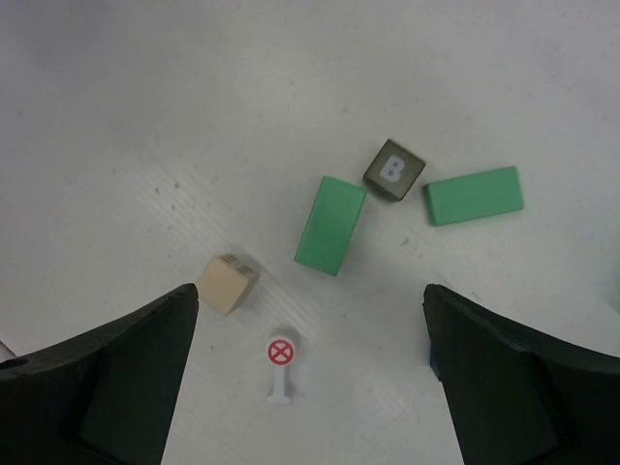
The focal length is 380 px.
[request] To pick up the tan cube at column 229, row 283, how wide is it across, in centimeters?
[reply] ~3.2cm
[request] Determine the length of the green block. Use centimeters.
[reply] ~5.8cm
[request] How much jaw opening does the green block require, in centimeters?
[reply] ~2.9cm
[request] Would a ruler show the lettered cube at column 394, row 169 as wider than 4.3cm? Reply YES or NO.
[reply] NO
